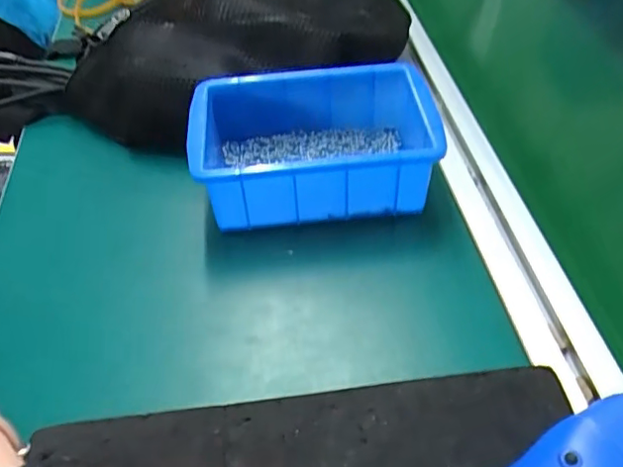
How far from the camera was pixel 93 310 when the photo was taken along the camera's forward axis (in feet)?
1.09

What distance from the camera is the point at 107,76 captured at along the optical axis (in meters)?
0.42

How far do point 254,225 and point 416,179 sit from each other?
0.339ft

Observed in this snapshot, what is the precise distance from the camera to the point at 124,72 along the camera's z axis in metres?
0.41

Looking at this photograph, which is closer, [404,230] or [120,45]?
[404,230]

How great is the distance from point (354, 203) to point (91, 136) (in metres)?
0.21

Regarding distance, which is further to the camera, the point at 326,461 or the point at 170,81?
the point at 170,81

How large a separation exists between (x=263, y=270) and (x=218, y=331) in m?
0.05

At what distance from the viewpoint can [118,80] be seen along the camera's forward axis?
1.366 feet

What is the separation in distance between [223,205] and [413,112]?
0.16m

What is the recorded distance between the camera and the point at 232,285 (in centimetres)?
33.7

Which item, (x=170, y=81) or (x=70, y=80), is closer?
(x=170, y=81)

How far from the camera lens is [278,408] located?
26.9 centimetres

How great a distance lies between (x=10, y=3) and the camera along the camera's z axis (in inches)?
31.48

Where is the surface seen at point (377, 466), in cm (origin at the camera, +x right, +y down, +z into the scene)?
(2.9, 10.1, 24.9)

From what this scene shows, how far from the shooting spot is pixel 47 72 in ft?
1.43

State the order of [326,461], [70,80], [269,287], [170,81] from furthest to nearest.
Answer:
[70,80]
[170,81]
[269,287]
[326,461]

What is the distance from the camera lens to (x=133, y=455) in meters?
0.26

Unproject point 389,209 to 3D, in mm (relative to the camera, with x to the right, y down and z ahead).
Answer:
(49, -15, 361)

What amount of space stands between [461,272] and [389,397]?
0.09m

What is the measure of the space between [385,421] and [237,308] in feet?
0.35

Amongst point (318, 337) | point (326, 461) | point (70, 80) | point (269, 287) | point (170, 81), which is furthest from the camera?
point (70, 80)

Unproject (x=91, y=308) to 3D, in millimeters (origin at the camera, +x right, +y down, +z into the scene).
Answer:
(-128, 43, 332)
